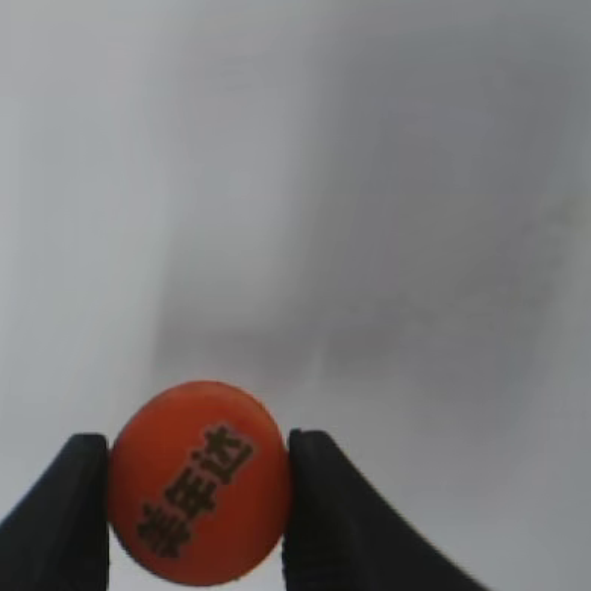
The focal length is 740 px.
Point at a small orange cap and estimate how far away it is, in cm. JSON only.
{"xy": [197, 482], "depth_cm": 11.2}
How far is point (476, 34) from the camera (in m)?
0.143
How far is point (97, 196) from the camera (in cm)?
15.8
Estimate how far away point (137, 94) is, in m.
0.155
